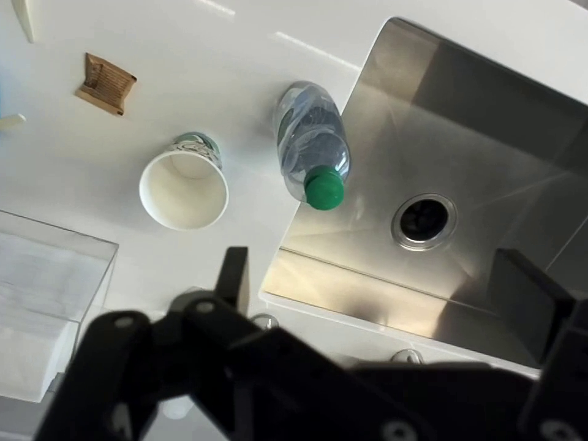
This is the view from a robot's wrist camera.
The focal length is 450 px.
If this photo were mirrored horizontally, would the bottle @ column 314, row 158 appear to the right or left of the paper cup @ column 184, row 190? left
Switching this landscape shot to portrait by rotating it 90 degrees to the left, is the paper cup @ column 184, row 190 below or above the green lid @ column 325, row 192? below
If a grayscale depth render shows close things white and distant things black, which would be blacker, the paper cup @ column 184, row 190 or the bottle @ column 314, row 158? the paper cup
